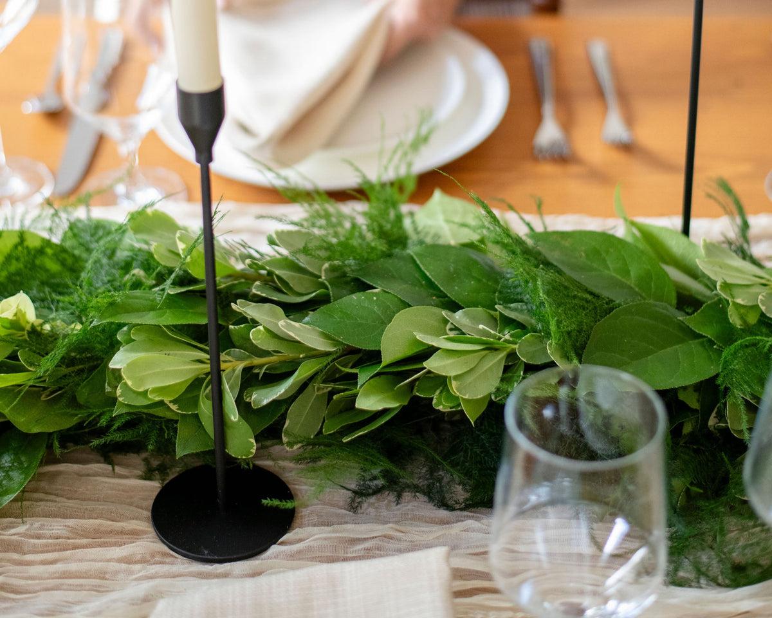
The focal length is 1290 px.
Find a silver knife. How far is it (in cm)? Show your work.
Pixel: (82, 125)
Edges: (63, 194), (117, 28)
Apparent size = sqrt((117 - 63)**2 + (194 - 28)**2) = 175 px
Actual size ~ 13.7 cm
Depth = focal length * actual size / apparent size = 1290 * 13.7 / 175 = 101.0 cm
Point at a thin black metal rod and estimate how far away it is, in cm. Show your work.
Pixel: (213, 329)
Edges: (204, 162), (222, 511)
Apparent size = sqrt((222 - 204)**2 + (511 - 162)**2) = 349 px
Actual size ~ 18.5 cm
Depth = focal length * actual size / apparent size = 1290 * 18.5 / 349 = 68.4 cm
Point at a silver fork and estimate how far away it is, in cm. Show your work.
Pixel: (547, 94)
Edges: (537, 37), (552, 158)
Apparent size = sqrt((552 - 537)**2 + (158 - 37)**2) = 122 px
Actual size ~ 10.0 cm
Depth = focal length * actual size / apparent size = 1290 * 10.0 / 122 = 105.7 cm
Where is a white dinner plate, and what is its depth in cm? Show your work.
Pixel: (387, 119)
Edges: (177, 153), (508, 82)
Apparent size = sqrt((508 - 177)**2 + (153 - 82)**2) = 339 px
Actual size ~ 27.0 cm
Depth = focal length * actual size / apparent size = 1290 * 27.0 / 339 = 102.7 cm
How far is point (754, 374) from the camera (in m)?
0.682
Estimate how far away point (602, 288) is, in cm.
72.7
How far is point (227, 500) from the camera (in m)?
0.728
